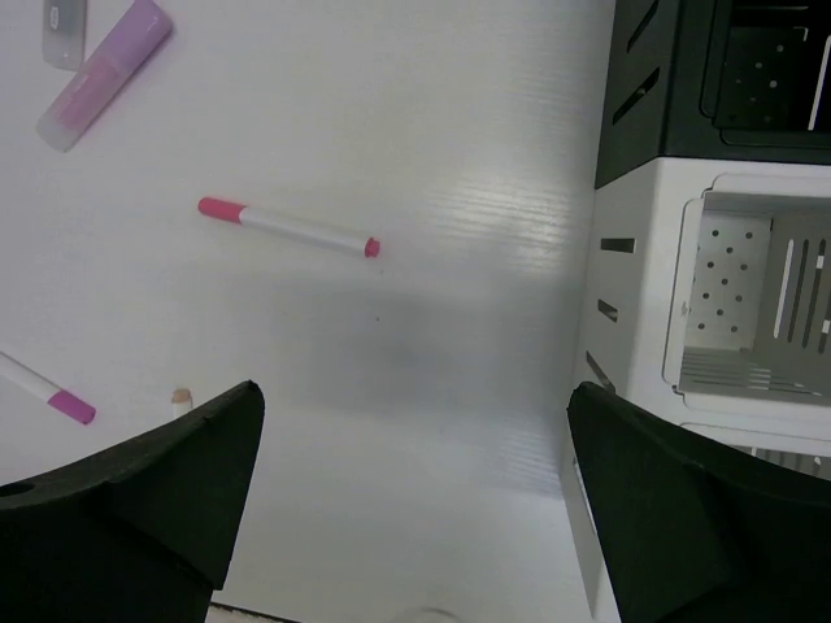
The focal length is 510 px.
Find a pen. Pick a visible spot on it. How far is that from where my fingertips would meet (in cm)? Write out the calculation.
Where the fingertips would meet: pixel (415, 392), depth ~ 14.9 cm
Pen: pixel (287, 227), depth ~ 33.0 cm
Forward = object depth - fingertip depth = 33.0 - 14.9 = 18.1 cm
Right of the fingertips ~ -8.6 cm
Down from the fingertips ~ -8.0 cm
Distance = sqrt(forward**2 + right**2 + down**2) = sqrt(18.1**2 + (-8.6)**2 + (-8.0)**2) = 21.6 cm
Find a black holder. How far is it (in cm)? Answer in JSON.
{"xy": [721, 78], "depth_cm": 17.4}
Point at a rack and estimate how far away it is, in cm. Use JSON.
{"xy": [740, 299], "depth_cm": 28.0}
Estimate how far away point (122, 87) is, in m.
0.336
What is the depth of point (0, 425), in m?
0.388
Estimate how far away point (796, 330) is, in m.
0.242
